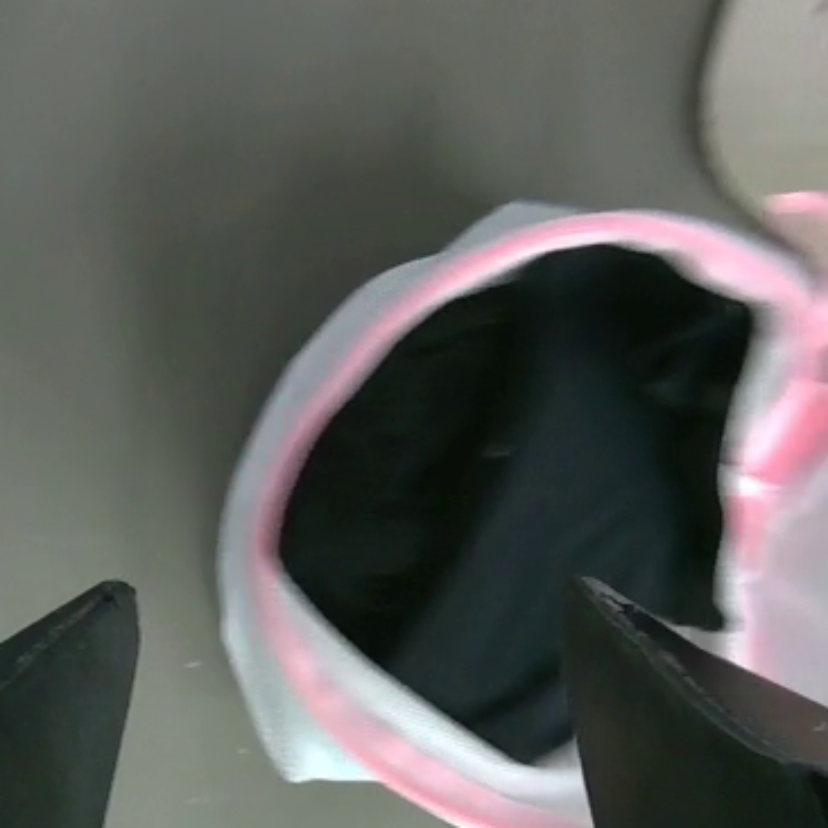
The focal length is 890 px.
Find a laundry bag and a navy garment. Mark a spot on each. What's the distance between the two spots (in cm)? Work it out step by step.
Laundry bag: pixel (532, 408), depth ≈ 18.9 cm
Navy garment: pixel (525, 451), depth ≈ 19.0 cm
Offset across the image ≈ 0.9 cm
Depth offset = 19.0 - 18.9 = 0.1 cm
Straight-line distance = sqrt(offset across the image^2 + depth offset^2) = sqrt(0.9^2 + 0.1^2) = 0.9 cm
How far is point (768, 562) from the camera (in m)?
0.227
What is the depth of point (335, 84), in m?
0.247
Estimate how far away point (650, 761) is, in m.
0.104
